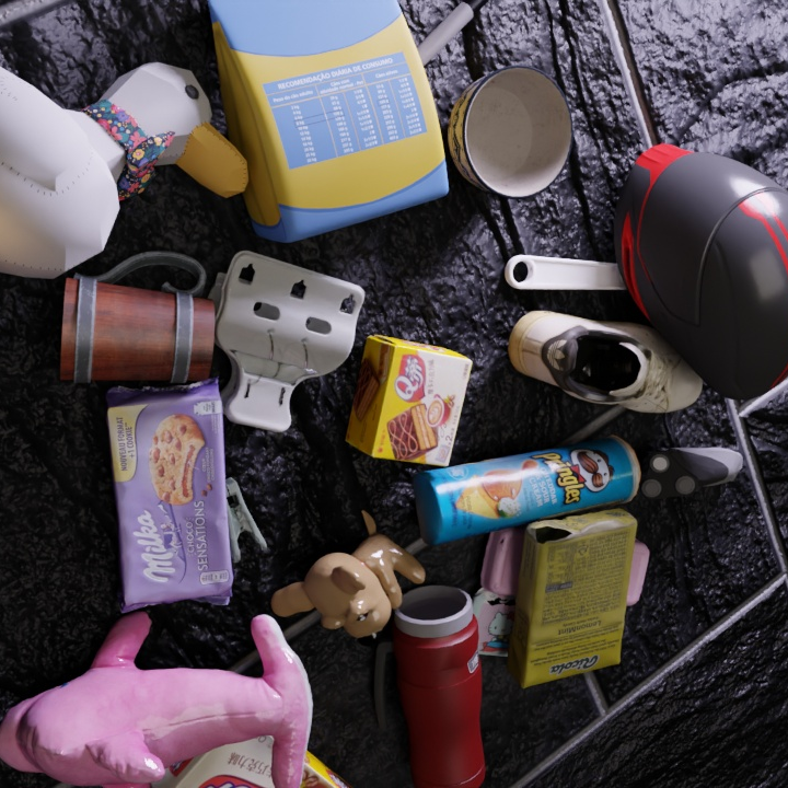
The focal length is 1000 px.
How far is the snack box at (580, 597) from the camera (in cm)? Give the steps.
Opposite edges: (583, 513), (560, 679)
True span across the line of sight ≈ 16.9 cm
Span in the image = √((583 − 560)² + (679 − 513)²) = 168 px
Distance = focal length × true span / span in the image = 1000 × 16.9 / 168 = 100.6 cm
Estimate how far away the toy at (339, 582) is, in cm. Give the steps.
Opposite edges: (275, 614), (375, 521)
True span across the line of sight ≈ 12.7 cm
Span in the image = √((375 − 275)² + (614 − 521)²) = 137 px
Distance = focal length × true span / span in the image = 1000 × 12.7 / 137 = 92.7 cm
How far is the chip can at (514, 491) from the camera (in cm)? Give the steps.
Opposite edges: (416, 511), (639, 466)
True span across the line of sight ≈ 22.6 cm
Span in the image = √((639 − 416)² + (511 − 466)²) = 227 px
Distance = focal length × true span / span in the image = 1000 × 22.6 / 227 = 99.6 cm
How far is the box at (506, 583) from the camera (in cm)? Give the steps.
Opposite edges: (475, 592), (642, 592)
True span across the line of sight ≈ 17.6 cm
Span in the image = 642 − 475 = 167 px
Distance = focal length × true span / span in the image = 1000 × 17.6 / 167 = 105.4 cm
